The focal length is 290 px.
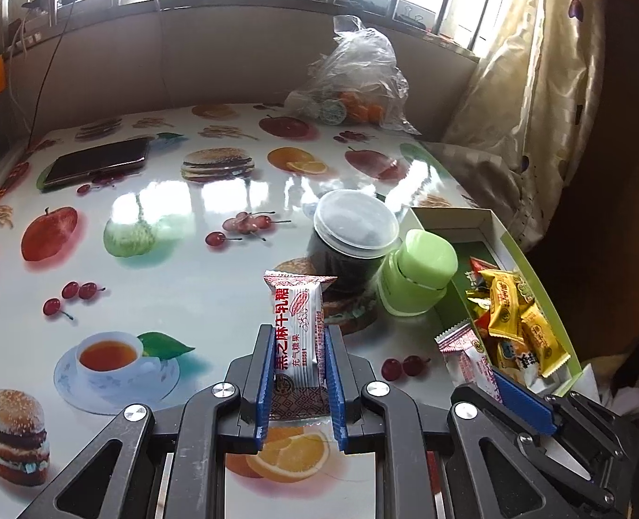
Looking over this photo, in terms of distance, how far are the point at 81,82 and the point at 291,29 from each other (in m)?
0.415

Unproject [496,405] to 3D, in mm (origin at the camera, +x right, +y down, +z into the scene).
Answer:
(55, 44, 68)

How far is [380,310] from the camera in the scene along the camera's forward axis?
0.818ft

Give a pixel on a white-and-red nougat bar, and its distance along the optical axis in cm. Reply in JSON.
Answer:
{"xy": [299, 331], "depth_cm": 11.5}

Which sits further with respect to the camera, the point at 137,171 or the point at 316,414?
the point at 137,171

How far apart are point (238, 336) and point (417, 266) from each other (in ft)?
0.469

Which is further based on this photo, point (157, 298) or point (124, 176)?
point (124, 176)

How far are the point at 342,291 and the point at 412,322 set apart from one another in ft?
0.229

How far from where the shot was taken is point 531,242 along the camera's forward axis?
1.935ft

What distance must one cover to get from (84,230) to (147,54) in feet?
1.233

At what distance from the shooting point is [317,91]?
44.5 centimetres

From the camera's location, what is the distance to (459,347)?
13.4 centimetres

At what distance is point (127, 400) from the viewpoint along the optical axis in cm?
15.2

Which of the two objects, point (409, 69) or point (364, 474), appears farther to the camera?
point (409, 69)

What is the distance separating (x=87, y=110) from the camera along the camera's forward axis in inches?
14.36

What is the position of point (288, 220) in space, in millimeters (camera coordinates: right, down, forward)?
(-32, -40, 296)

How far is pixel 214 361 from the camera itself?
19.0cm

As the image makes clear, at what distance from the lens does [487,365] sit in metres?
0.130
